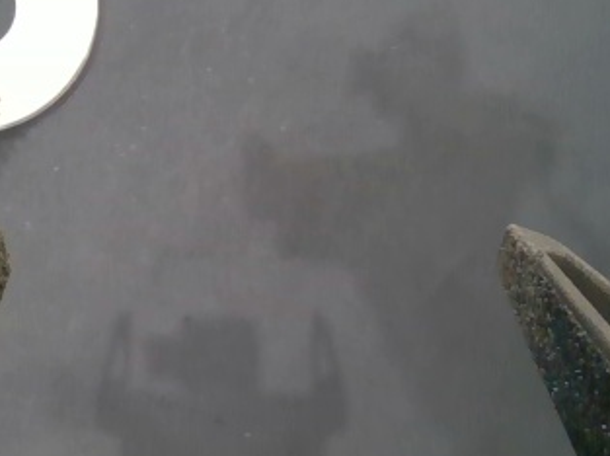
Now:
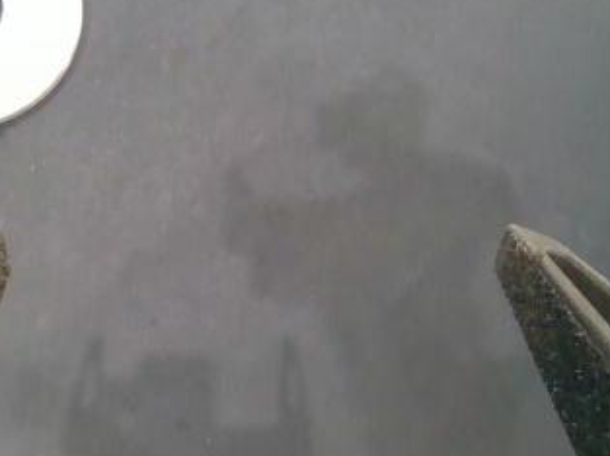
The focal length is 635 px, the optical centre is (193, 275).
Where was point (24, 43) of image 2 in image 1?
[40, 40]
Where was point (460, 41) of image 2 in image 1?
[498, 6]
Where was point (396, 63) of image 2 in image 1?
[429, 34]
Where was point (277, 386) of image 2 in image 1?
[314, 379]
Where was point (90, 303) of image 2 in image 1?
[121, 302]
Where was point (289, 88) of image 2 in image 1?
[315, 69]
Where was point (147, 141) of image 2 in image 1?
[170, 133]
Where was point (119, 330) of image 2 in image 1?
[152, 328]
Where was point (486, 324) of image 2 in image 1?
hidden
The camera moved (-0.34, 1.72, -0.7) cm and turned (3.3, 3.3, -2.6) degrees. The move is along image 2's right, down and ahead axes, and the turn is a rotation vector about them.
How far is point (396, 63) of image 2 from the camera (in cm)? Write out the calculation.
Same point in image 1: (429, 34)
Lens distortion: small
Corrected for the turn = (429, 34) rotated by (-3.3, -3.3, 2.6) degrees = (394, 89)
Disparity in y = 89 − 63 = 26 px
Pixels from centre = 89 − 275 = -186 px
Depth = (focal length × move down − pixels from centre × move ahead) ÷ disparity = (635 × 1.72 − (-186) × (-0.7)) ÷ 26 = (1092.2 − 130.2) ÷ 26 = 962 ÷ 26 = 37.0 cm
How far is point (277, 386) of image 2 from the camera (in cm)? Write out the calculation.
Same point in image 1: (314, 379)
Lens distortion: small
Corrected for the turn = (314, 379) rotated by (-3.3, -3.3, 2.6) degrees = (272, 420)
Disparity in y = 420 − 386 = 34 px
Pixels from centre = 420 − 275 = 145 px
Depth = (focal length × move down − pixels from centre × move ahead) ÷ disparity = (635 × 1.72 − 145 × (-0.7)) ÷ 34 = (1092.2 − (-101.5)) ÷ 34 = 1193.7 ÷ 34 = 35.1 cm
